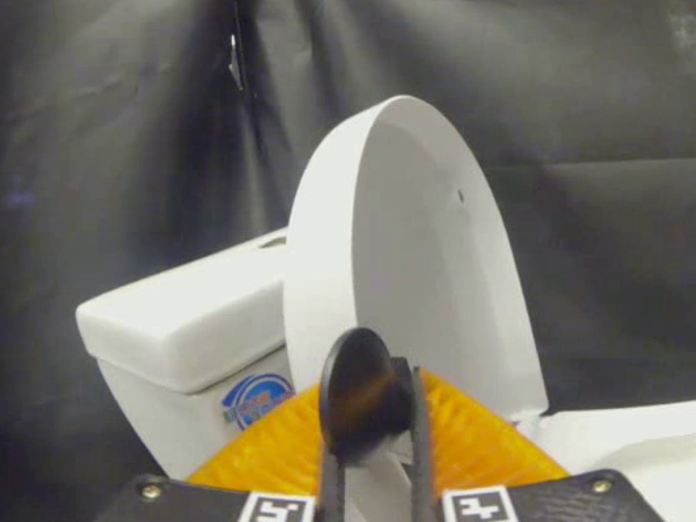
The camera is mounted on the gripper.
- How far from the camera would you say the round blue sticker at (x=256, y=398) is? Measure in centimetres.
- 18.9 cm.
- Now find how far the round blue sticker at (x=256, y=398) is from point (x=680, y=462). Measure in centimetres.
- 44.9 cm.
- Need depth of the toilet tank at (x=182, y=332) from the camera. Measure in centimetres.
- 15.9 cm.
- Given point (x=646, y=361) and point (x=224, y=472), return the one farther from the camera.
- Point (x=646, y=361).
